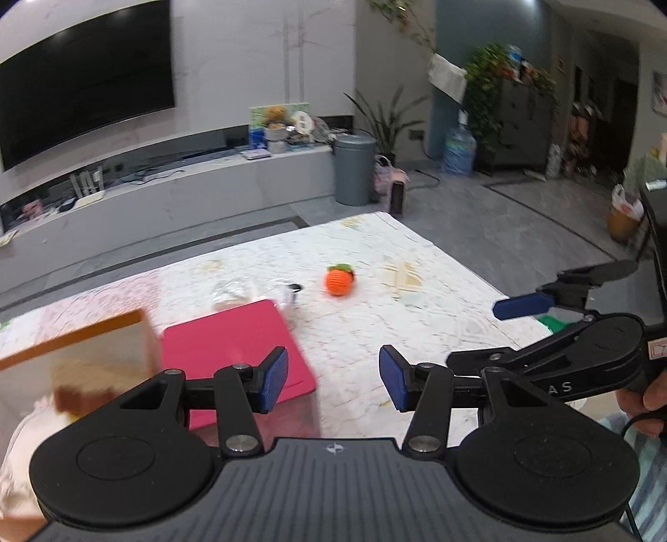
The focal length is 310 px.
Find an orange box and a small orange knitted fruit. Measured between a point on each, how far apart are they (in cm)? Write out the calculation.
Orange box: at (126, 337), depth ≈ 27.4 cm
Small orange knitted fruit: at (339, 279), depth ≈ 45.6 cm
Offset across the image ≈ 23.7 cm
Depth offset = 45.6 - 27.4 = 18.2 cm
Total distance = √(offset across the image² + depth offset²) = √(23.7² + 18.2²) = 29.9 cm
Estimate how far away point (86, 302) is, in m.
0.443
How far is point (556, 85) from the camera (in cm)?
262.0
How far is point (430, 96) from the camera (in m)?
2.083
